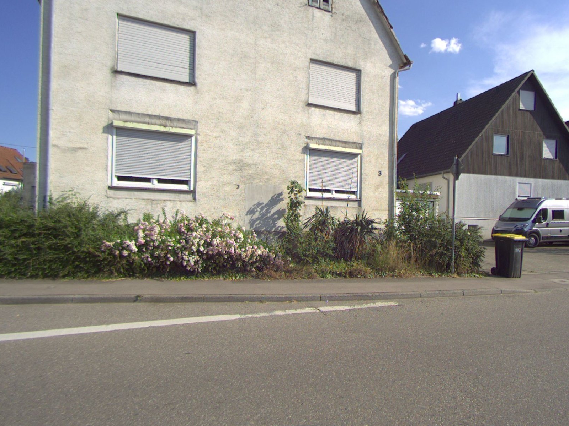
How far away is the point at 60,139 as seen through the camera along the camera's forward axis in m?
8.59

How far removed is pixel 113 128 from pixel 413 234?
8101mm

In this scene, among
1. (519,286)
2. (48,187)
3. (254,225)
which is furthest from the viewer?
(254,225)

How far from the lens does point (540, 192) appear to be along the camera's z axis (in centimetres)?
2115

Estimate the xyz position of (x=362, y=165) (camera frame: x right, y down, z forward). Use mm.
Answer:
(2606, -1512, 11515)

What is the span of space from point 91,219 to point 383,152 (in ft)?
28.8

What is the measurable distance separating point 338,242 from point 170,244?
4073 millimetres

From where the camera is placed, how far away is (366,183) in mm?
11568

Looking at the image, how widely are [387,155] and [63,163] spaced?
935 cm

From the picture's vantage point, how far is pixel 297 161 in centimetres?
1066

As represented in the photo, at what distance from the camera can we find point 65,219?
7255 millimetres

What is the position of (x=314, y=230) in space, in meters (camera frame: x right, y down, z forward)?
(0.70, 0.39, 8.02)

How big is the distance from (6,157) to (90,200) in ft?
240

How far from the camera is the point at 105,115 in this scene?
351 inches

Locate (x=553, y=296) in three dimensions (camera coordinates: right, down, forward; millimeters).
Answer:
(5270, 1576, 6488)

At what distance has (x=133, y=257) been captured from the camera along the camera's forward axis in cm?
736

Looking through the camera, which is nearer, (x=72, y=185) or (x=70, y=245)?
(x=70, y=245)

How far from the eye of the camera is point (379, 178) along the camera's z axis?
1175 cm

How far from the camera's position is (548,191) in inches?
836

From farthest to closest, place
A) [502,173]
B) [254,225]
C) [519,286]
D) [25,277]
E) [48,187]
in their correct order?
[502,173] > [254,225] > [48,187] > [519,286] > [25,277]

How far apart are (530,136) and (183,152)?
2158 centimetres

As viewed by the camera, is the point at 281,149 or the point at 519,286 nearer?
the point at 519,286

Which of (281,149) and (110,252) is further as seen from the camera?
(281,149)
